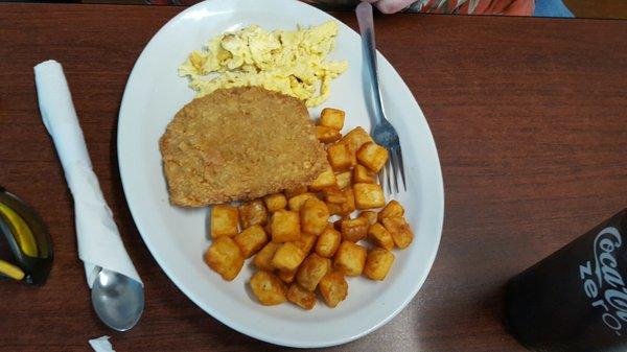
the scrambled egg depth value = 72 cm
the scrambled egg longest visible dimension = 17 cm
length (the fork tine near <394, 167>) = 4 cm
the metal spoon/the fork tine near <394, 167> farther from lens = the fork tine
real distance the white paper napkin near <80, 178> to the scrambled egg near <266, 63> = 22 cm
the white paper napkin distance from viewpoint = 60 cm
